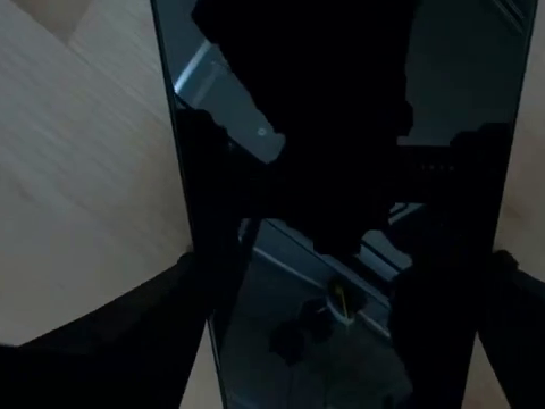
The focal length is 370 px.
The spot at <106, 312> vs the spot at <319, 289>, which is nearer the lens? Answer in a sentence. Between the spot at <106, 312> and the spot at <319, 289>, the one that comes first in depth is the spot at <106, 312>.
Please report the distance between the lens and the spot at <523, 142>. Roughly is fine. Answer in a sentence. The spot at <523, 142> lies at roughly 8 cm from the camera.
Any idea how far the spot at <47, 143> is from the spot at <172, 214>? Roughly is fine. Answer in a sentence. Taking depth into account, the spot at <47, 143> and the spot at <172, 214> are 3 cm apart.
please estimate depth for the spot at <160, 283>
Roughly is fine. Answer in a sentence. The spot at <160, 283> appears at a camera distance of 8 cm.
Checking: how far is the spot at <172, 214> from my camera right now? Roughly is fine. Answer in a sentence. The camera sees the spot at <172, 214> at a depth of 9 cm.
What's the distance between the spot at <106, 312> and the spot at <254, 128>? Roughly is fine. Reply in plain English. Straight-line distance, the spot at <106, 312> to the spot at <254, 128>: 5 cm.
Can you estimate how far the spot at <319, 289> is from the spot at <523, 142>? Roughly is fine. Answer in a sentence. The vector from the spot at <523, 142> to the spot at <319, 289> has a length of 6 cm.
